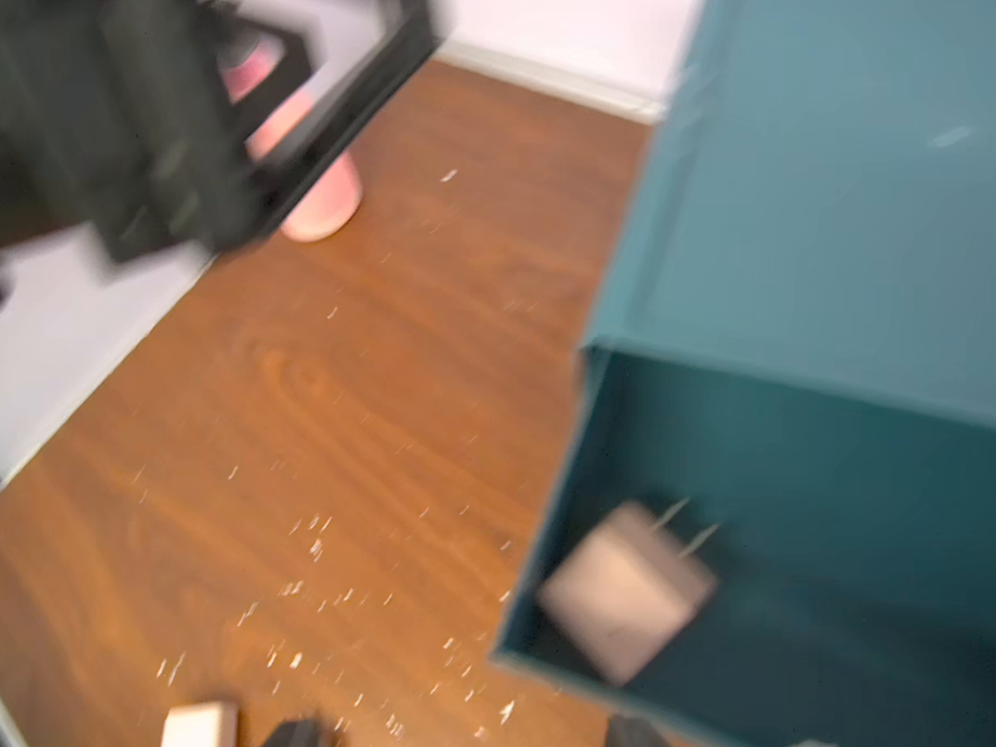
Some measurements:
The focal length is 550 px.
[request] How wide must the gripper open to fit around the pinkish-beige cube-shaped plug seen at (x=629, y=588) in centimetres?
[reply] 5.0 centimetres or so.
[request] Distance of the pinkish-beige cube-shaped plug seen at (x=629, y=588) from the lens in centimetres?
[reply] 18.6 centimetres, roughly.
